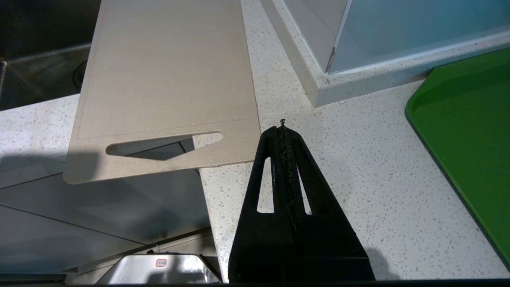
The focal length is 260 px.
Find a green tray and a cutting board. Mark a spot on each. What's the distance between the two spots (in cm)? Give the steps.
Green tray: pixel (457, 109), depth ≈ 35.2 cm
Cutting board: pixel (167, 89), depth ≈ 37.6 cm
Gap across the image ≈ 41.1 cm
Depth gap = 37.6 - 35.2 = 2.4 cm
Distance = √(gap across the image² + depth gap²) = √(41.1² + 2.4²) = 41.2 cm
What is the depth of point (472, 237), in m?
0.278
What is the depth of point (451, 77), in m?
0.345
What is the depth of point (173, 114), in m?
0.358
